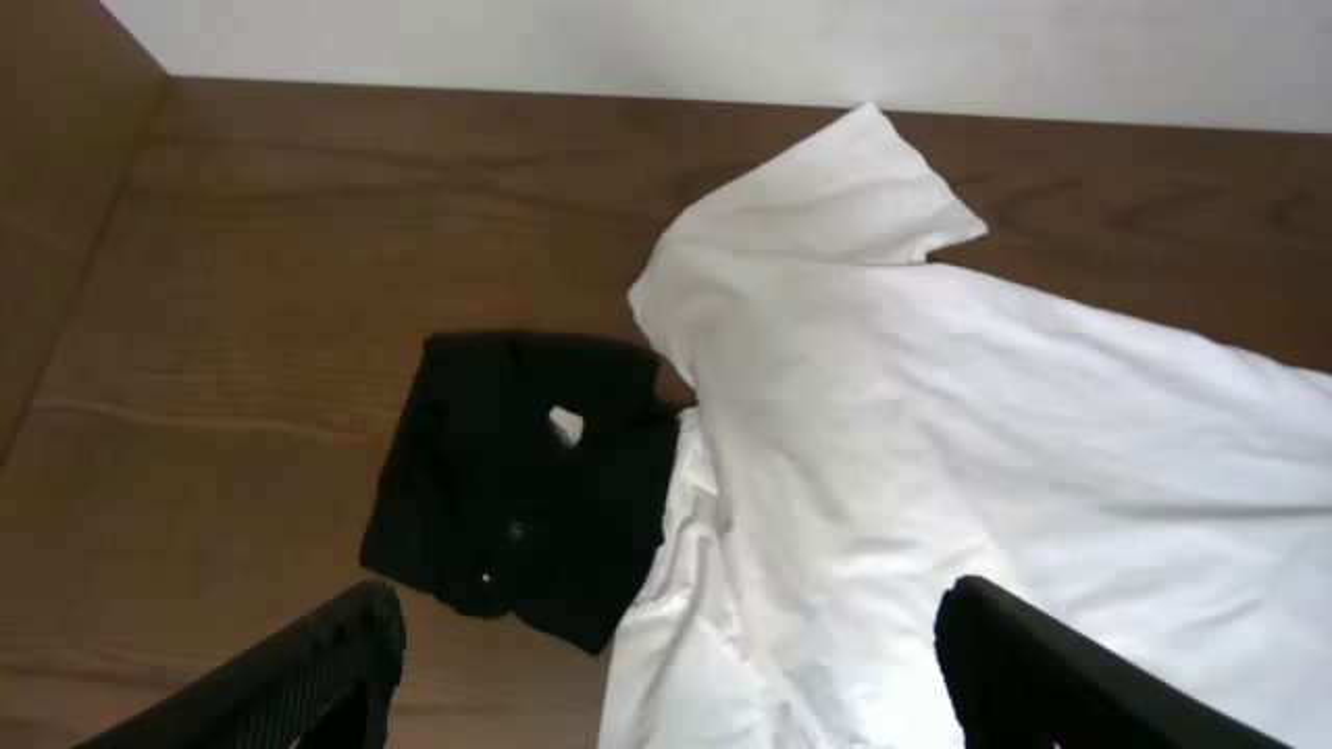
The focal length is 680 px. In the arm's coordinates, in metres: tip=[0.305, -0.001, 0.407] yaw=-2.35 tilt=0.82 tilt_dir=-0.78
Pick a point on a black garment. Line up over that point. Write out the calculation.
Black garment: at (515, 523)
Going straight down, the gripper lands at: (666, 631)
Offset right in the picture ≈ -0.105 m
Offset up in the picture ≈ 0.069 m
Picture right, in the arm's axes = (cos(yaw), sin(yaw)) = (cos(-2.35), sin(-2.35)) = (-0.703, -0.711)
Picture up, in the arm's axes = (-sin(yaw), cos(yaw)) = (0.711, -0.703)
Move = offset right * picture right + offset up * picture up = -0.105 * (-0.703, -0.711) + 0.069 * (0.711, -0.703) = (0.123, 0.026) m
Target = tip + move = (0.305, -0.001) + (0.123, 0.026) = (0.428, 0.025) m
Distance to move = sqrt(0.123^2 + 0.026^2) = 0.126 m
Already lined up (within 0.02 m)? 0.126 >= 0.02, so no
